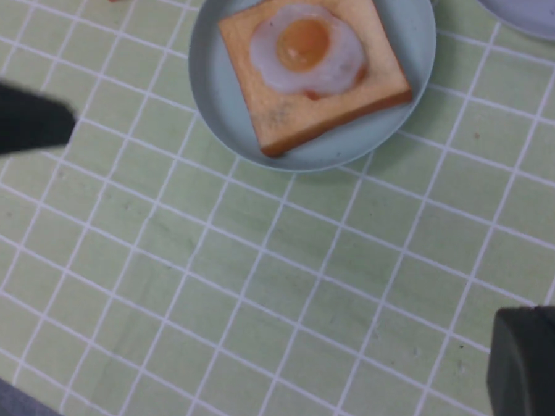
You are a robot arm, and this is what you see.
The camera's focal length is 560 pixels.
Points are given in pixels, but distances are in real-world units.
The point at x=271, y=38 and the point at x=289, y=88 are 4 cm apart.
The point at x=354, y=102 and the point at x=436, y=183 are 8 cm apart.
The point at x=167, y=339 and the point at x=279, y=331 are 9 cm apart.
The z-distance from the camera to the point at x=478, y=260 is 37 cm.
